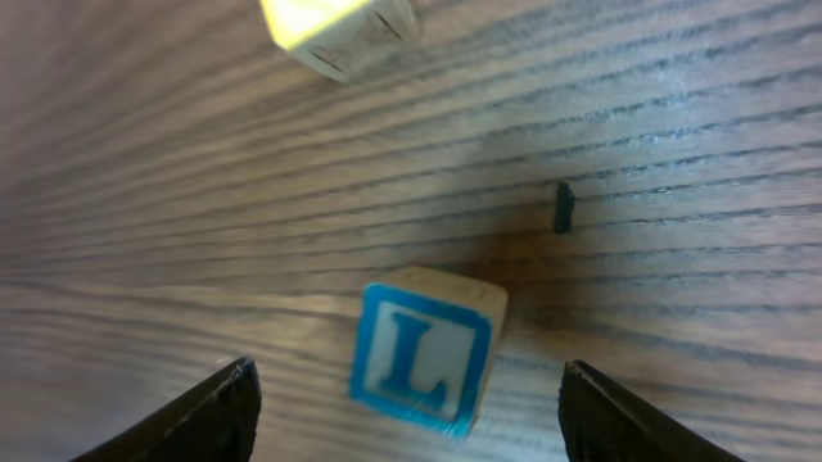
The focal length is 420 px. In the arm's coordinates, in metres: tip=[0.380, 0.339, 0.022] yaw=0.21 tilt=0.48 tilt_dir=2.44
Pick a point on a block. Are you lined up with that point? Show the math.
Block: pixel (432, 318)
Spot straight below the gripper: (406, 382)
Gap right in the picture ≈ 0.006 m
Gap up in the picture ≈ 0.015 m
Picture right, in the arm's axes = (cos(yaw), sin(yaw)) = (cos(0.21), sin(0.21)) = (0.978, 0.208)
Picture up, in the arm's axes = (-sin(yaw), cos(yaw)) = (-0.208, 0.978)
Move = gap right * picture right + gap up * picture up = 0.006 * (0.978, 0.208) + 0.015 * (-0.208, 0.978) = (0.003, 0.016) m
Target = tip + move = (0.380, 0.339) + (0.003, 0.016) = (0.383, 0.355) m
Distance to move = sqrt(0.003^2 + 0.016^2) = 0.016 m
Lined up (within 0.02 m)? 0.016 < 0.02, so yes
